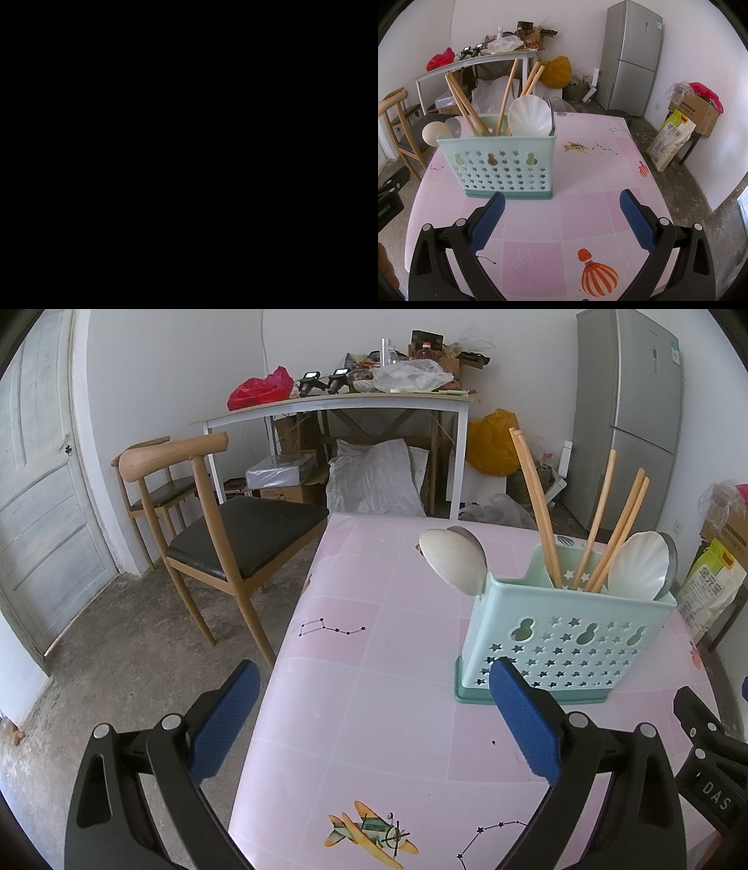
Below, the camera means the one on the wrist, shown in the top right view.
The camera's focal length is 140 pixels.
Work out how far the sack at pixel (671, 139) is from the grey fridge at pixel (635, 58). Approximately 1079 mm.
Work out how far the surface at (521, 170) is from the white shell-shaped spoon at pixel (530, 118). Approximately 77 mm.
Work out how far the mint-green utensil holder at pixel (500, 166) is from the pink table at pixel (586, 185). Approximately 181 mm.
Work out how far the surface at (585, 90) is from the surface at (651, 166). Approximately 1354 mm.
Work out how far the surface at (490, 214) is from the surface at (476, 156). Approximately 130 mm.
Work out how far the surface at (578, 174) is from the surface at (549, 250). Approximately 180 mm.
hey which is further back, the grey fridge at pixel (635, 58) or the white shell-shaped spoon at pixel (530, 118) The grey fridge.
